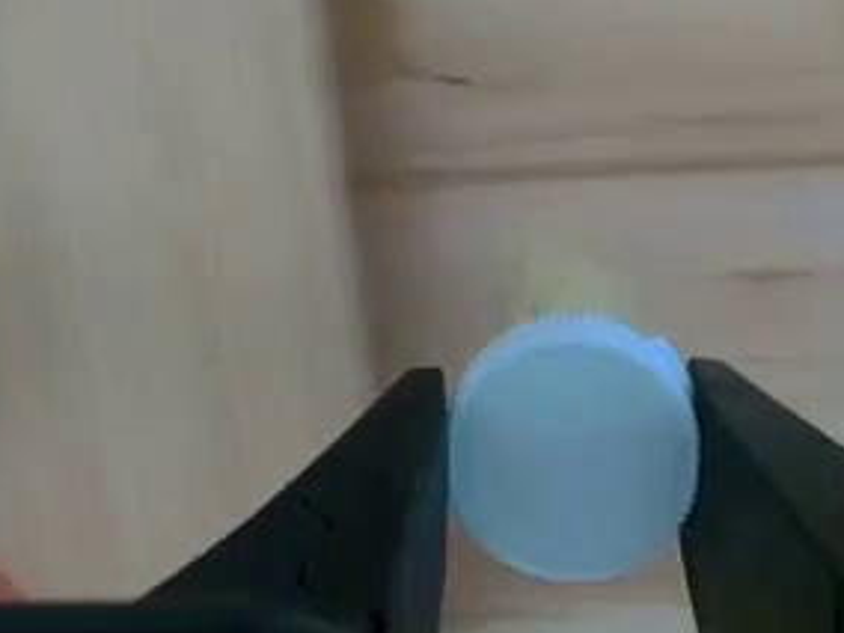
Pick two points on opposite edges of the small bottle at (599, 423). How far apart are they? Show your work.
True size ≈ 2.3 cm
Edges: (453, 423), (693, 423)
Apparent size = 693 − 453 = 240 px
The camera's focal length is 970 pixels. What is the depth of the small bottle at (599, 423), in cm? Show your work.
Depth = focal length × true size / apparent size = 970 × 2.3 / 240 = 9.3 cm
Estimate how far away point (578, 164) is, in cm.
22.0
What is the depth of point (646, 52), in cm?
21.2
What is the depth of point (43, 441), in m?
0.209
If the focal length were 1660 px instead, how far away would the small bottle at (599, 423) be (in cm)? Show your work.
Depth = focal length × true size / apparent size = 1660 × 2.3 / 240 = 15.9 cm
